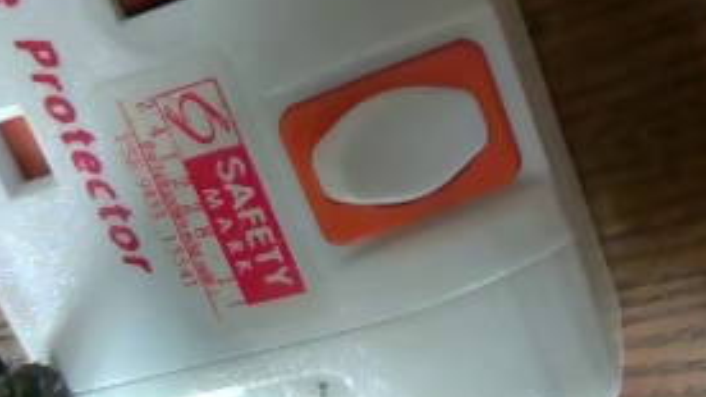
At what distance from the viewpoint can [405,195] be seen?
0.083 meters

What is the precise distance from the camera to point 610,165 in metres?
0.101

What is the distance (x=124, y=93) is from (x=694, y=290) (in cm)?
7.3

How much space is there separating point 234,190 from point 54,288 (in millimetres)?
25

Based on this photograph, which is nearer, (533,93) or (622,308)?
(533,93)

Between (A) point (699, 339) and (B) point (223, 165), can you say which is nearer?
(B) point (223, 165)

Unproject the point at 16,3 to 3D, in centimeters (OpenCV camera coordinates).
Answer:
(-3.2, -1.9, 8.4)

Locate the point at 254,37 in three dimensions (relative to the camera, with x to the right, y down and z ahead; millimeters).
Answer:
(-9, -15, 79)

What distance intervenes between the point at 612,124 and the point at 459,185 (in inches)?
1.08

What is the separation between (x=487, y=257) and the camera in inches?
3.33

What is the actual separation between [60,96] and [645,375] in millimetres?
81

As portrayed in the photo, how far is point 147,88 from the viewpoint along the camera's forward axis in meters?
0.084

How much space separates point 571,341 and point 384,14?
0.132 feet

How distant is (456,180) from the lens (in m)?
0.083

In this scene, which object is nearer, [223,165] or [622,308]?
[223,165]

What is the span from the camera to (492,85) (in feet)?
0.265

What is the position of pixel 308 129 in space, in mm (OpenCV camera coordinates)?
(-4, -7, 82)

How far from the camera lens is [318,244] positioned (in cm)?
8.6

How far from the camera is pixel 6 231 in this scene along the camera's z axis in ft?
0.315

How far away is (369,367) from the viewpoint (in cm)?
9.1
